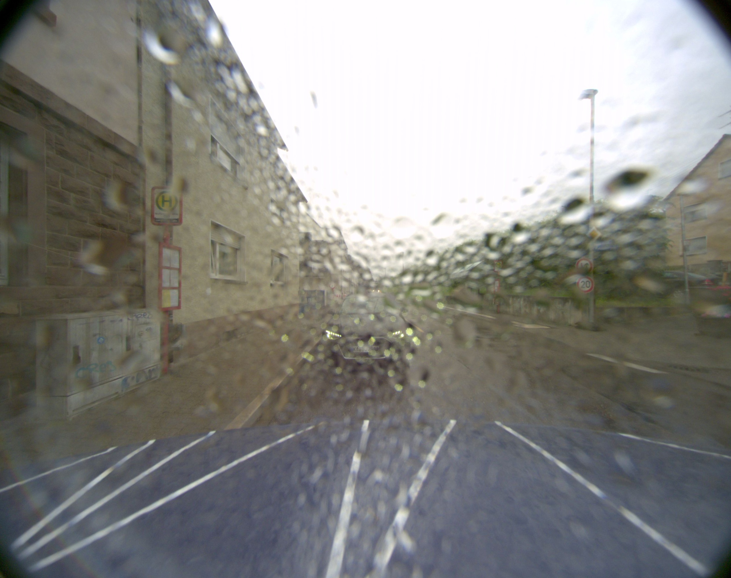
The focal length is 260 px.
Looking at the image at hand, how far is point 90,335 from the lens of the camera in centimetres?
301

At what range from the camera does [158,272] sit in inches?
177

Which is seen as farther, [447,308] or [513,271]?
[447,308]

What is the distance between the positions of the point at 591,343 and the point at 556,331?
1.89 meters

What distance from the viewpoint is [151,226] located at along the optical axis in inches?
160

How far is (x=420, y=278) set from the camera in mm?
45044

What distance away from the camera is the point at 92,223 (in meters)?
3.45

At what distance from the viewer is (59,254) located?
305 cm

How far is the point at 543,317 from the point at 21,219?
14194 millimetres

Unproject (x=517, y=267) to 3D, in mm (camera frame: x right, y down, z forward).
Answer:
(9729, -1529, 16528)

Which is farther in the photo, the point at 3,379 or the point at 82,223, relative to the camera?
the point at 82,223

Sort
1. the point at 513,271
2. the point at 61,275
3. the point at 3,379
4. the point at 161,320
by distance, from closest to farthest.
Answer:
the point at 3,379, the point at 61,275, the point at 161,320, the point at 513,271

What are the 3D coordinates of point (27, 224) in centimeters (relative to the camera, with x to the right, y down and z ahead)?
(-368, -72, 278)

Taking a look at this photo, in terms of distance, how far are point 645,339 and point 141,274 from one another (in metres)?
12.2

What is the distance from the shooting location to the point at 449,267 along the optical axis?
28.4 meters

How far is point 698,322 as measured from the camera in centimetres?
670

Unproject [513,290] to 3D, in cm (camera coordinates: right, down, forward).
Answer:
(1000, -9, 1751)

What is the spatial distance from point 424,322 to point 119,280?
37.1 feet

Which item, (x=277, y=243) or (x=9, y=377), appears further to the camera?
(x=277, y=243)

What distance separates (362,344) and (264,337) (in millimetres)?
4997

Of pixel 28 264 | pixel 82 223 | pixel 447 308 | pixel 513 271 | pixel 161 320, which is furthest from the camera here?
pixel 447 308

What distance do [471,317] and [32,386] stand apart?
14.5 m

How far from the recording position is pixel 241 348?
6833 millimetres
